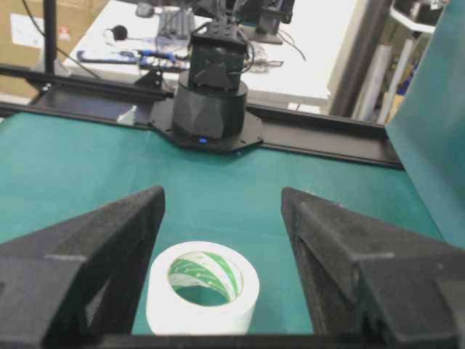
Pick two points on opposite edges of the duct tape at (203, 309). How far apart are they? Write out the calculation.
Real size ≈ 10.4 cm
Opposite edges: (147, 288), (259, 288)
Size in the image = 259 − 147 = 112 px
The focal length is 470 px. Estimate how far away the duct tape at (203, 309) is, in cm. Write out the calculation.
Depth = focal length × real size / size in the image = 470 × 10.4 / 112 = 43.6 cm
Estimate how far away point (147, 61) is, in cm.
121.1
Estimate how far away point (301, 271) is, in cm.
13.2
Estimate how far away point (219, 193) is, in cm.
67.6
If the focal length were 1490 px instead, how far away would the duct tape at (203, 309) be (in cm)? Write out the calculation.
Depth = focal length × real size / size in the image = 1490 × 10.4 / 112 = 138.4 cm
